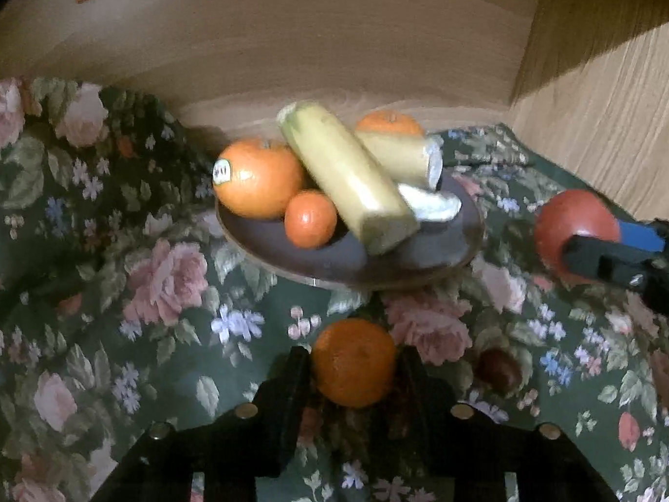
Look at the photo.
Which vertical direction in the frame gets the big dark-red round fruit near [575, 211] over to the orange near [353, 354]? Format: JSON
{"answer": "down"}
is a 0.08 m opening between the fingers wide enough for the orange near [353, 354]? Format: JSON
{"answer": true}
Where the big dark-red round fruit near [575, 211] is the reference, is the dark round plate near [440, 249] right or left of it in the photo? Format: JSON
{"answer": "left"}
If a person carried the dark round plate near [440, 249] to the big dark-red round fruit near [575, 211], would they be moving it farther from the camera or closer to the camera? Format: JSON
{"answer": "closer"}
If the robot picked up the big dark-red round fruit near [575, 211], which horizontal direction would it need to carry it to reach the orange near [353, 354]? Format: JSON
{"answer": "left"}
